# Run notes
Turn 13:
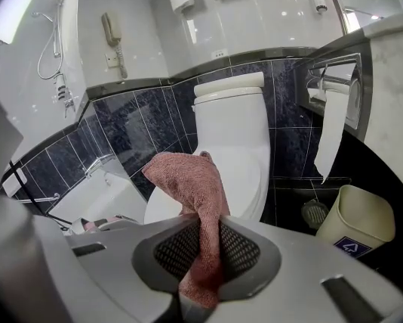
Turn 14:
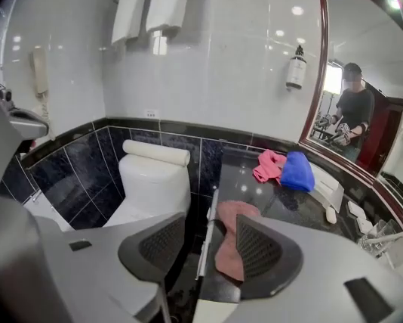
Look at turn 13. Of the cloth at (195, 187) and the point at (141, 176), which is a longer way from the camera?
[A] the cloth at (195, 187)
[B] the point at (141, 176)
B

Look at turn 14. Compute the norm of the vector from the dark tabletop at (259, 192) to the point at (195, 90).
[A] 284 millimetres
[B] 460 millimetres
B

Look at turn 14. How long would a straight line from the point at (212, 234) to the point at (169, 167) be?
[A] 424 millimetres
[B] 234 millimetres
A

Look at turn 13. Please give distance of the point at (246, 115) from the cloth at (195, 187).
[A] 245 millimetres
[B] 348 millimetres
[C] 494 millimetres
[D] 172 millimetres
C

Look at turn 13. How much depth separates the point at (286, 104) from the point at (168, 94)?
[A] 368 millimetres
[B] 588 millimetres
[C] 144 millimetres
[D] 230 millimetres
D

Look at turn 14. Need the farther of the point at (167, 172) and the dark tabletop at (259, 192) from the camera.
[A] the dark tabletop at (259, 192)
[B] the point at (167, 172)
B

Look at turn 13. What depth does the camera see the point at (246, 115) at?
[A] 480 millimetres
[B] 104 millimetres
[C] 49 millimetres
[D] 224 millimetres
A

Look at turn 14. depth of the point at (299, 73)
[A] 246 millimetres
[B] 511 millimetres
A

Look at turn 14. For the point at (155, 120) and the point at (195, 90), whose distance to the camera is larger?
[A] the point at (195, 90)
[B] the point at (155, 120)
B

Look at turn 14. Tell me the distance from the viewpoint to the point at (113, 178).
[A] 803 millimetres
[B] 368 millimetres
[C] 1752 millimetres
A

